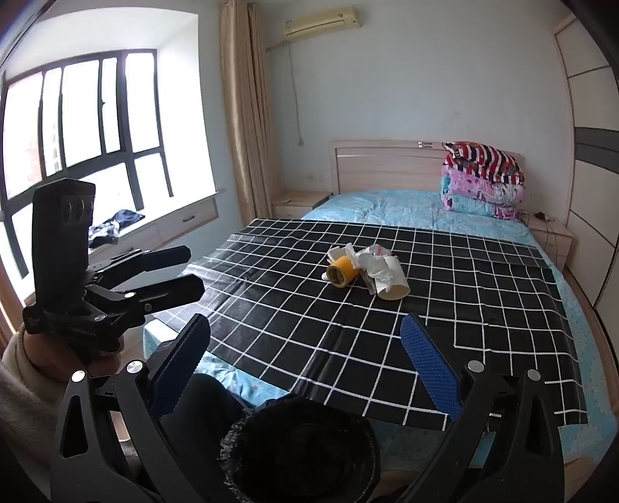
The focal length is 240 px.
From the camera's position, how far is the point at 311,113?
74.67 inches

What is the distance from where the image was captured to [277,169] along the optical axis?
2.188 metres

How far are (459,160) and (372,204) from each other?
70.6 cm

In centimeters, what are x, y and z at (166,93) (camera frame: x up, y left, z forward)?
(144.0, 127.8, 147.9)

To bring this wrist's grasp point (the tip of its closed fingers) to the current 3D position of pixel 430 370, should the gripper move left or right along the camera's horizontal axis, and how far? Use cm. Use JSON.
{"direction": "right", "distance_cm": 4.8}

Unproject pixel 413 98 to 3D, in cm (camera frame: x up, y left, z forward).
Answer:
(125.1, -83.5, 148.0)

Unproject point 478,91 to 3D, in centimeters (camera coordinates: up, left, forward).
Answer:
(120.4, -125.6, 111.4)

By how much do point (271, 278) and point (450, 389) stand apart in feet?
1.401

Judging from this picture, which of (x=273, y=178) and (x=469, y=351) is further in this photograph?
(x=273, y=178)

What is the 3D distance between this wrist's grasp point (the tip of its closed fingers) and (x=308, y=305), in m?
0.259

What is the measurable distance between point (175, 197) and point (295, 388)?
2061 millimetres

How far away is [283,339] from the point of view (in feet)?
1.069

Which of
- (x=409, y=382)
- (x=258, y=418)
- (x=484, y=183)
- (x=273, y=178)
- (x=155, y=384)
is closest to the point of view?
(x=155, y=384)

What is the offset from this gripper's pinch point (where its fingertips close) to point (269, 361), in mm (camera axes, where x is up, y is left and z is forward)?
(-108, 56, 164)

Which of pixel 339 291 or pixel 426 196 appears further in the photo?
pixel 426 196

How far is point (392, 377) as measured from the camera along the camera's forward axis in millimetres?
245

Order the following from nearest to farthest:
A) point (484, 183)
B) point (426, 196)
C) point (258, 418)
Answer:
point (258, 418)
point (484, 183)
point (426, 196)

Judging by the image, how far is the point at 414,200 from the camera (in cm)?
163.7

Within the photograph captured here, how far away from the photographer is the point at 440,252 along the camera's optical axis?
465mm

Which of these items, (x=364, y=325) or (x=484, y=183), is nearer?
(x=364, y=325)

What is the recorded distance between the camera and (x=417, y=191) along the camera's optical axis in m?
1.832

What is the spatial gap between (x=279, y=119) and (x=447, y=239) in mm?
2098

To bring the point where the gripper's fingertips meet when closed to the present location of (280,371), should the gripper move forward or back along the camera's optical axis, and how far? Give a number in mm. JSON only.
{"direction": "forward", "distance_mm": 149}

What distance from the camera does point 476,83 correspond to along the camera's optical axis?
1.089m

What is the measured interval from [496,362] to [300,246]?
47.5cm

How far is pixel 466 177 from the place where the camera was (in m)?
1.260

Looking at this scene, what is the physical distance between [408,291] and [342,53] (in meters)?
2.133
